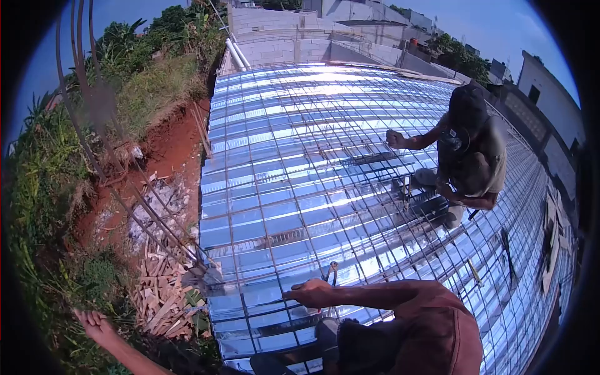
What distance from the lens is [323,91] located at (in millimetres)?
1672

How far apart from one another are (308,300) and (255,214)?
1.611 feet

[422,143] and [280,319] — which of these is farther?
[422,143]

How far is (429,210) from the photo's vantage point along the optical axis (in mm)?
919

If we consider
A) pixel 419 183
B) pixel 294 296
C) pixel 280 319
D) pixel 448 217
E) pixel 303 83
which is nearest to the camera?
pixel 294 296

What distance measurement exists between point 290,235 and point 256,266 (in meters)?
0.196

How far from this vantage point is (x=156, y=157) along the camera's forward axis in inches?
310.06

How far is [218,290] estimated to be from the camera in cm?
65.5

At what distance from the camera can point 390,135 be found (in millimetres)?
782

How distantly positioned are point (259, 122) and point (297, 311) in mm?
1190

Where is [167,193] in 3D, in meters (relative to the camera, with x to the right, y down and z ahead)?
(-6.649, 0.184, 8.240)

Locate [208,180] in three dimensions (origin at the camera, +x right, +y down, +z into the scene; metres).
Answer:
(-0.483, -0.047, 0.961)

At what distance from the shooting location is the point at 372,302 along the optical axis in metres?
0.358

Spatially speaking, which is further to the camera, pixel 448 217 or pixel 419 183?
pixel 419 183

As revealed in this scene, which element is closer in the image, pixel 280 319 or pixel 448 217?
pixel 280 319

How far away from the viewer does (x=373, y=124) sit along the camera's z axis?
1361mm

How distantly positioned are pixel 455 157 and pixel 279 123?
112.4cm

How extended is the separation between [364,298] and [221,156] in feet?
3.730

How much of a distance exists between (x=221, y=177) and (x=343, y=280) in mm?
776

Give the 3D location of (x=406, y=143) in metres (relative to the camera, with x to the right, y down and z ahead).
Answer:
(0.513, -0.216, 0.788)

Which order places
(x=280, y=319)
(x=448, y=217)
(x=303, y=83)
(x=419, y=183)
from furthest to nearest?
(x=303, y=83), (x=419, y=183), (x=448, y=217), (x=280, y=319)

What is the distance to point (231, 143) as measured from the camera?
1.181 meters

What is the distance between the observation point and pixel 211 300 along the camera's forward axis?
596 mm
